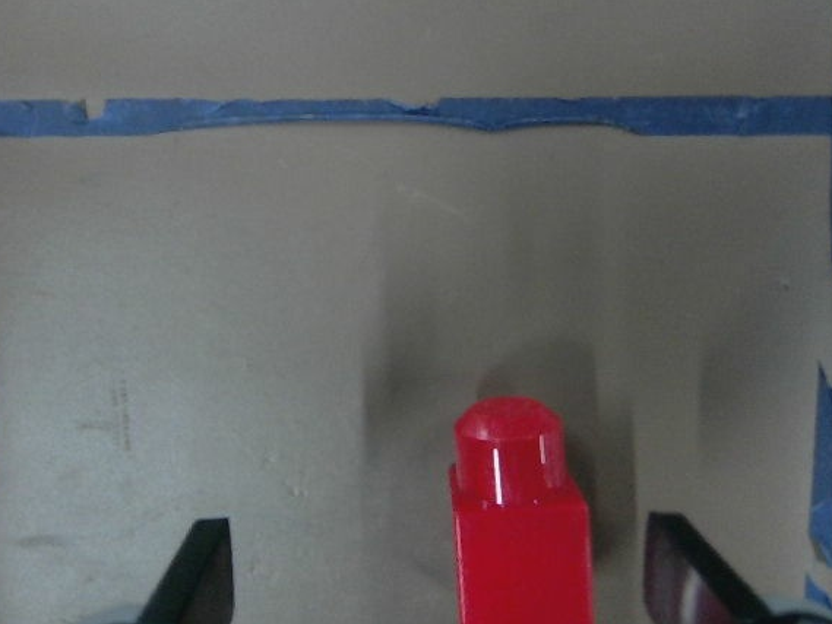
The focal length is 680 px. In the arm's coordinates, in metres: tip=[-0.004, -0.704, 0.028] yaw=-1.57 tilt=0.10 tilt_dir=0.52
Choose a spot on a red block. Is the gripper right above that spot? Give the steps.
Red block: at (519, 506)
Spot straight below the gripper: (432, 491)
Error right in the picture ≈ 0.019 m
Error up in the picture ≈ 0.006 m (measured in the arm's xy plane; from this camera angle, the point appears below the landing spot)
Picture right, in the arm's axes = (cos(yaw), sin(yaw)) = (cos(-1.57), sin(-1.57)) = (0.001, -1.000)
Picture up, in the arm's axes = (-sin(yaw), cos(yaw)) = (1.000, 0.001)
Move = error right × picture right + error up × picture up = 0.019 × (0.001, -1.000) + 0.006 × (1.000, 0.001) = (0.006, -0.019) m
Target = tip + move = (-0.004, -0.704) + (0.006, -0.019) = (0.002, -0.723) m
Distance to move = √(0.006² + (-0.019)²) = 0.01992 m
Lined up (within 0.02 m)? 0.01992 < 0.02, so yes
